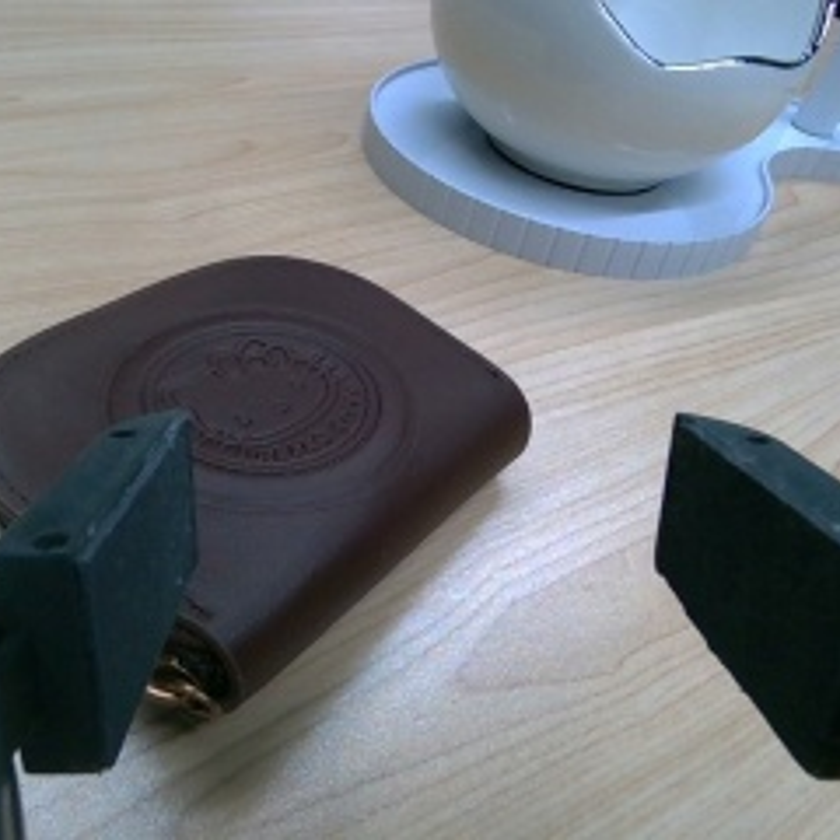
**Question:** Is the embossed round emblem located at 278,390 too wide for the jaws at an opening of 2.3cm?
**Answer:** Yes

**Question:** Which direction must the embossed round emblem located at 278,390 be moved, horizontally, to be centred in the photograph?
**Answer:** Right

